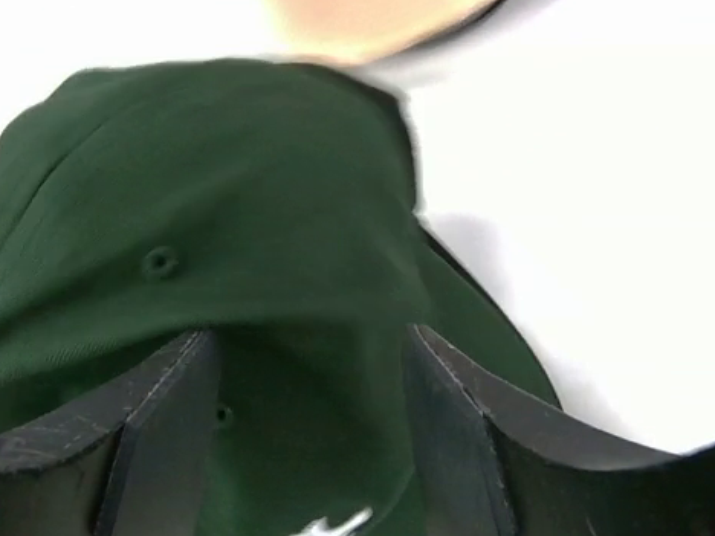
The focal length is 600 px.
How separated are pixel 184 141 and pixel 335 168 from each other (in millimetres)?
42

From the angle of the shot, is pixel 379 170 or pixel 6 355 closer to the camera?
pixel 6 355

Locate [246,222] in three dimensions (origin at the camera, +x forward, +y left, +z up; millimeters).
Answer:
(148, 28, 11)

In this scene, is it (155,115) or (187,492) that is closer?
(187,492)

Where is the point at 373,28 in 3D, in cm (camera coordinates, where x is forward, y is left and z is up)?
(33.7, -0.9, 13.6)

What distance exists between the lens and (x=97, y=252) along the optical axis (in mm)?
135

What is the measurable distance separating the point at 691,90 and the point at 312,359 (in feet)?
0.98

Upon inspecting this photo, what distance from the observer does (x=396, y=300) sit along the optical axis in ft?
0.53

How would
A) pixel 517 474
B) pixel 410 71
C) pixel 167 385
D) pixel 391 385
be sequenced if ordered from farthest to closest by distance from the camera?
pixel 410 71, pixel 391 385, pixel 167 385, pixel 517 474

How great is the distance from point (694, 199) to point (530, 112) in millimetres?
101

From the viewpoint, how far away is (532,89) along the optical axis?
0.37 m

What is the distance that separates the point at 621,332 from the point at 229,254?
258mm

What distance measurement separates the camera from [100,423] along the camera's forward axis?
80 millimetres

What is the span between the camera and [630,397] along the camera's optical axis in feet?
1.07

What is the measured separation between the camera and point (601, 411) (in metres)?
0.33

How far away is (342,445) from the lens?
16.0cm

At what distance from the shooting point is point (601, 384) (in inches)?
13.09

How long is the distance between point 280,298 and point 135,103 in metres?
0.07

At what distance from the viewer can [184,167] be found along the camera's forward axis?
14.8 centimetres

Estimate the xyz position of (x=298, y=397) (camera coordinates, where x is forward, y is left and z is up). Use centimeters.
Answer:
(15.1, 1.5, -3.2)

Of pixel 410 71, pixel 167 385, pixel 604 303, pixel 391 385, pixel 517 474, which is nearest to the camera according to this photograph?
pixel 517 474

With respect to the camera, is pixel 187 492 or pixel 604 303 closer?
pixel 187 492

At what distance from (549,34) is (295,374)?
31.0cm
